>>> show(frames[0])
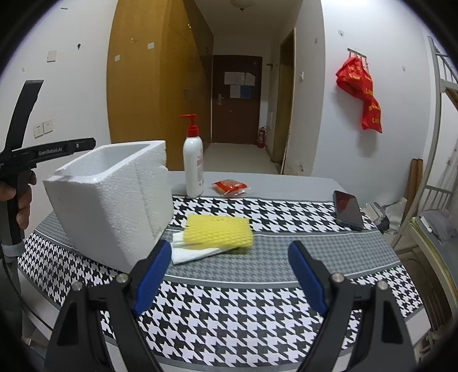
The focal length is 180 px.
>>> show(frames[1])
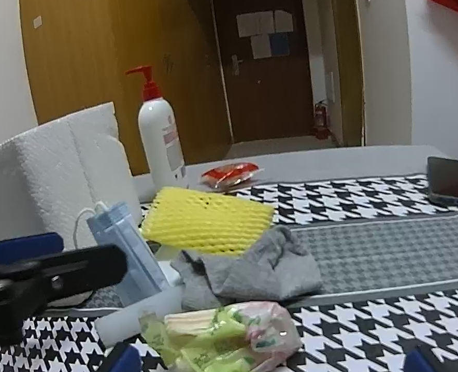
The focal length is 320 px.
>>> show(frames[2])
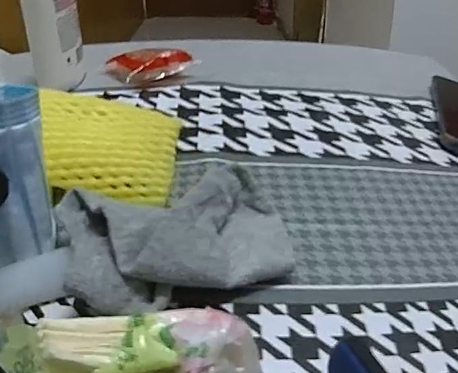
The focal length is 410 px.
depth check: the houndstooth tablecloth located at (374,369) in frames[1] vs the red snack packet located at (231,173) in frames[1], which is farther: the red snack packet
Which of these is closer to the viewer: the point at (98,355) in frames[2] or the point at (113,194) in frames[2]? the point at (98,355) in frames[2]
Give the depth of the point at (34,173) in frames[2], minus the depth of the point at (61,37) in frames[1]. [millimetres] -1183 mm
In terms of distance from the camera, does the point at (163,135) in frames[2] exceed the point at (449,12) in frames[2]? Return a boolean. false
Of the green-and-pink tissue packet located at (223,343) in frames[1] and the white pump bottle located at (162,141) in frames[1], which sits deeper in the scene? the white pump bottle
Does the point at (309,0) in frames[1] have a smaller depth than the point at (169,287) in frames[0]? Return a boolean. false
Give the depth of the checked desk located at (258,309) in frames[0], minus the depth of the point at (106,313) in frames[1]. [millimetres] -50 mm
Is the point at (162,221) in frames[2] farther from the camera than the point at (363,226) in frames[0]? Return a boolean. false
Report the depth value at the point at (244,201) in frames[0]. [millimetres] 414 mm
